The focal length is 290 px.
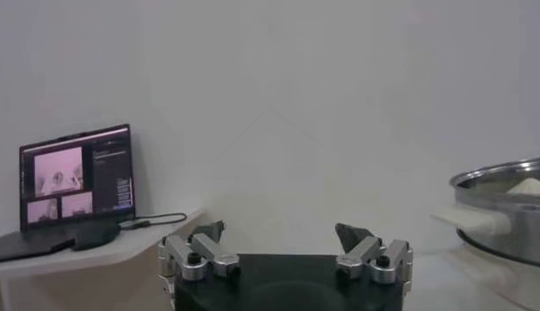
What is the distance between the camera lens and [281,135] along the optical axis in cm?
76.2

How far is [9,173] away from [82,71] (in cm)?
40.5

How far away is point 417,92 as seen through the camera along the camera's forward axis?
27.91 inches

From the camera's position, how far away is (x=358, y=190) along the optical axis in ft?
2.383

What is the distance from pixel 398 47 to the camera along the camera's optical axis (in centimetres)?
72.0

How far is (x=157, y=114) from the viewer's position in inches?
32.45

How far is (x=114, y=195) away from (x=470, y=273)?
0.785 m

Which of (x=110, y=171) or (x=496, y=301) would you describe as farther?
(x=110, y=171)

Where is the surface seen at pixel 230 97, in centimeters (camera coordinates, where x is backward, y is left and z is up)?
(-78.8, 10.8, 15.9)

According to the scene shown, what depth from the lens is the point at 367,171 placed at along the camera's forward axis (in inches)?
28.50

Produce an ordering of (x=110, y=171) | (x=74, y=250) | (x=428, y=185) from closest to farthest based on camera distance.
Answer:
1. (x=74, y=250)
2. (x=428, y=185)
3. (x=110, y=171)

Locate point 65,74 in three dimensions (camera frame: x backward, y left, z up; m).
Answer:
(-0.878, 0.629, 0.249)

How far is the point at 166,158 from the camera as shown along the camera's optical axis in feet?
2.674

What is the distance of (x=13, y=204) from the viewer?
89.0cm

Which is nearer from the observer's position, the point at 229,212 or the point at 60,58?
the point at 229,212

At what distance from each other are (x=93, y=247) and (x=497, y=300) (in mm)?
587

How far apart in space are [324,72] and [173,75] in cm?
42.1
